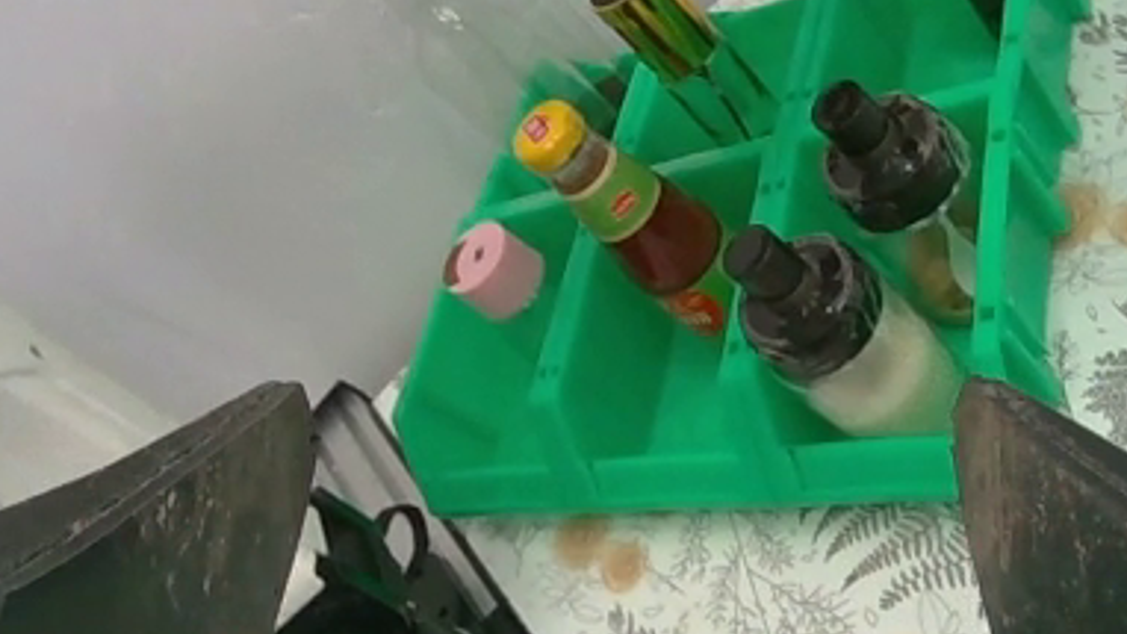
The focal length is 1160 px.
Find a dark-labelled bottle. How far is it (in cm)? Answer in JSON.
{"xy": [898, 166], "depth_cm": 47.8}
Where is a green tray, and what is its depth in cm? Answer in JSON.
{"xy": [576, 408], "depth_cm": 59.9}
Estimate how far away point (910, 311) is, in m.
0.495
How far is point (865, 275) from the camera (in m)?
0.469
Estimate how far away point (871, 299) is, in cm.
46.9
